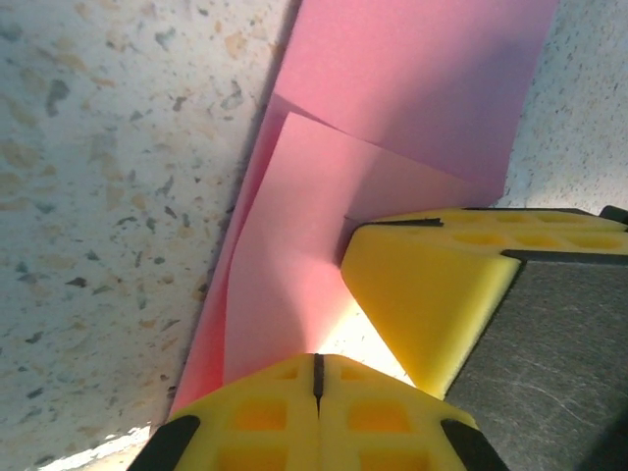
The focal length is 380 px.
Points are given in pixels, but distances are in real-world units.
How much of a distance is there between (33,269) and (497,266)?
78 millimetres

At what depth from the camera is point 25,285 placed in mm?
59

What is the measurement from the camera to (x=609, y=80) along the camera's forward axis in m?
0.186

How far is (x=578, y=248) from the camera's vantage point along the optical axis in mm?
75

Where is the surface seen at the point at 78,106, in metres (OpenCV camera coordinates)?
(-0.034, -0.019, 0.055)

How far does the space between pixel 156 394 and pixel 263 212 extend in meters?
0.046

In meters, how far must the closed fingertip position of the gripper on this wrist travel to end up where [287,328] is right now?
0.015

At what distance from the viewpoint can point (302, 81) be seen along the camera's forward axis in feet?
0.252

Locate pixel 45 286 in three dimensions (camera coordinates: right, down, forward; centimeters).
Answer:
(-4.3, 0.8, 6.0)

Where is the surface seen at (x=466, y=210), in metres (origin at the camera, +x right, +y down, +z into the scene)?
(0.044, -0.007, 0.110)

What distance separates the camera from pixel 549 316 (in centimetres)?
7.0

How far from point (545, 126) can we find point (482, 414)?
0.426 feet

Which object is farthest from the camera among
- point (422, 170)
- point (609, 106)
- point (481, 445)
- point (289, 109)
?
point (609, 106)

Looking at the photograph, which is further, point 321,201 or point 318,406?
point 321,201

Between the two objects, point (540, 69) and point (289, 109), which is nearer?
point (289, 109)

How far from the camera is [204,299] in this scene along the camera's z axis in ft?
0.266

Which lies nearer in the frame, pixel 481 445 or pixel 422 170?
pixel 481 445

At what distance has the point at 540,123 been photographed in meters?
0.154

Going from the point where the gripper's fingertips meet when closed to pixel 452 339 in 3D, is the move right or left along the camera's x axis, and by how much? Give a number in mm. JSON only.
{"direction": "right", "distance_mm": 26}

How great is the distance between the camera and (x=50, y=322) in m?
0.063

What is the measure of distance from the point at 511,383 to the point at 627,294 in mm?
26

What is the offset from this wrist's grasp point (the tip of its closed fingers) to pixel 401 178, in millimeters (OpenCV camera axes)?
(22, -50, 10)

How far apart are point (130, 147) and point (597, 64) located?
19.9 cm

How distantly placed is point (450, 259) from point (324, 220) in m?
0.031

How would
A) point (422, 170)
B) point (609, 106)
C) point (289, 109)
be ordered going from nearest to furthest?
point (289, 109)
point (422, 170)
point (609, 106)

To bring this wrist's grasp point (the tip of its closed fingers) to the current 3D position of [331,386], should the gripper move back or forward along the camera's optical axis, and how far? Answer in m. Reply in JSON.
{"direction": "back", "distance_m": 0.019}

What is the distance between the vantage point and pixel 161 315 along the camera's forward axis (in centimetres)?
7.6
